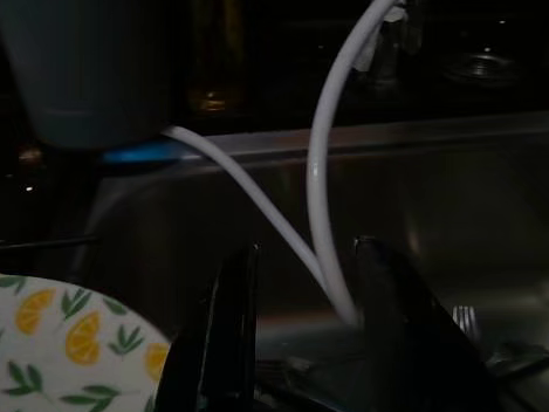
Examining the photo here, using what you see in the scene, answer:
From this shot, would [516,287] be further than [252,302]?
Yes

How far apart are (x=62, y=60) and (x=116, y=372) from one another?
237 mm

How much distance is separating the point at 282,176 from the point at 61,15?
0.21 metres

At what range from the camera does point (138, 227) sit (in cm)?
37.5

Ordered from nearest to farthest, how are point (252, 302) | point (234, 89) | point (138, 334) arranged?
point (252, 302), point (138, 334), point (234, 89)

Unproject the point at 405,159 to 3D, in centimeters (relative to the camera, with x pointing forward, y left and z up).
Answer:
(42.0, -11.8, 4.2)

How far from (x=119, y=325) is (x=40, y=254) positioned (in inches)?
5.00

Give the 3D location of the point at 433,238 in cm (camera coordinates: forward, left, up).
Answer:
(46.8, -15.8, -3.1)

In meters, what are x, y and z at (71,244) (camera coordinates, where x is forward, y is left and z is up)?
(0.294, 0.127, -0.023)

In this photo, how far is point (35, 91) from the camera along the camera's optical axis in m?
0.34

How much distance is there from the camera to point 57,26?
0.992 ft

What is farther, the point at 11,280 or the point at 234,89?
the point at 234,89

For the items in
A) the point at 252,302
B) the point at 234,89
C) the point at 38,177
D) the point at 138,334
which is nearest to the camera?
the point at 252,302

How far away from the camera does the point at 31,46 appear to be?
0.31 metres

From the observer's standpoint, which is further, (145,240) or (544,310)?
(544,310)

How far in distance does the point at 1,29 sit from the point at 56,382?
267 millimetres

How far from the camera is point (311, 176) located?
28.5 centimetres

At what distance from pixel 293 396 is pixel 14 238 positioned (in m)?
0.29

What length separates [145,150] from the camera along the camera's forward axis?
39.1 centimetres

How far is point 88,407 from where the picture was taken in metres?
0.16

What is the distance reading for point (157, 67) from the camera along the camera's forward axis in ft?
1.17

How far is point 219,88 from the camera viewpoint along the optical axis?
42.0 cm
